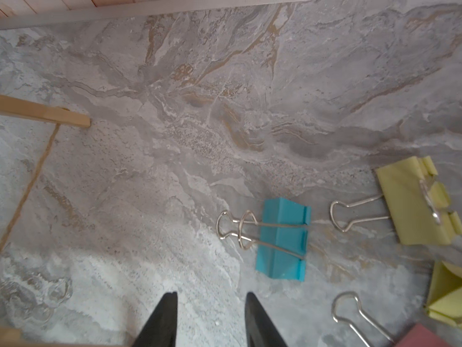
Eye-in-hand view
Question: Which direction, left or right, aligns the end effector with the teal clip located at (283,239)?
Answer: right

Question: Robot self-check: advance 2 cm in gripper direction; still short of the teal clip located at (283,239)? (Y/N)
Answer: Y

